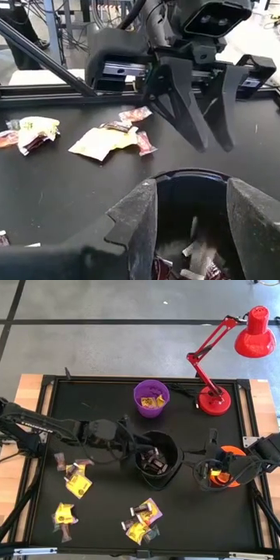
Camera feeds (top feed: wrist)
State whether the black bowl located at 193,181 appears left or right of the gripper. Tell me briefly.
Confirmed: right.

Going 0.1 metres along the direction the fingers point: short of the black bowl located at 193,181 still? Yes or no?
yes

